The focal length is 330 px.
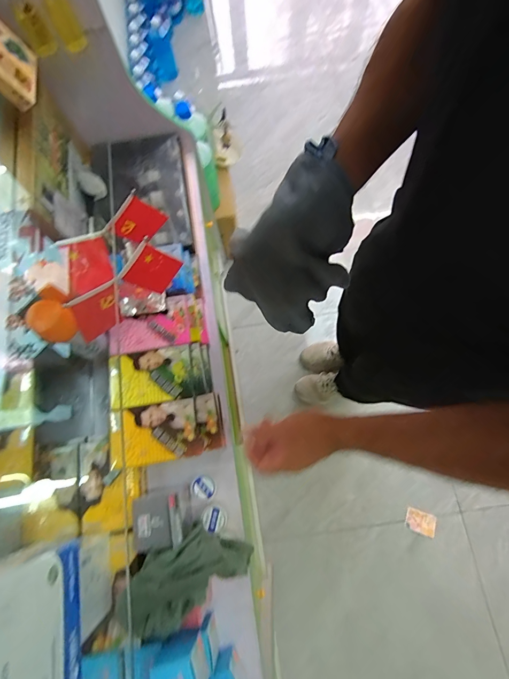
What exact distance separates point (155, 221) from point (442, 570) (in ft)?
4.48

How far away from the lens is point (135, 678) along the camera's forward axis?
536 mm

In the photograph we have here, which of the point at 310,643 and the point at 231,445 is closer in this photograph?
the point at 231,445

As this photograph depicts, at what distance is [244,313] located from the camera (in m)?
1.40

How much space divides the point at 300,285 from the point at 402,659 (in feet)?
4.19

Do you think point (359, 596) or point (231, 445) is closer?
point (231, 445)

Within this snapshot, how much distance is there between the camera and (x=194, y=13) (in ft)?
5.63

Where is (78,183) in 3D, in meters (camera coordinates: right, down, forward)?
(-0.414, -0.367, 0.787)

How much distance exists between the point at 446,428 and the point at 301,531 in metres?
0.97

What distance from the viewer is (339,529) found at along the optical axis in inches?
45.51

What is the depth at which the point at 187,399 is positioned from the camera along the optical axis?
638 mm

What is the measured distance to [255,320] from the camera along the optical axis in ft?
4.61

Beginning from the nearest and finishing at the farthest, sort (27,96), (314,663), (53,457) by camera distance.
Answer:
(27,96), (53,457), (314,663)

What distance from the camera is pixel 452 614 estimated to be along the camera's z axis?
1077mm

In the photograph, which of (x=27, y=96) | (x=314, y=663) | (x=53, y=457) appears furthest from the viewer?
(x=314, y=663)

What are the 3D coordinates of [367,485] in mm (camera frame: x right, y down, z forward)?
(402, 518, 1187)

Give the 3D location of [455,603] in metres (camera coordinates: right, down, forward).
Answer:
(0.651, 0.856, 1.083)

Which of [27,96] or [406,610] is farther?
[406,610]

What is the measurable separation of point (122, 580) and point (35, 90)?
82.4cm

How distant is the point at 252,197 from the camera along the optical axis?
58.90 inches

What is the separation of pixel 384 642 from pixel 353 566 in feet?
0.74

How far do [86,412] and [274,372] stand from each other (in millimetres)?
754

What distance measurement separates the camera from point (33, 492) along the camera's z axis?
60.9 centimetres
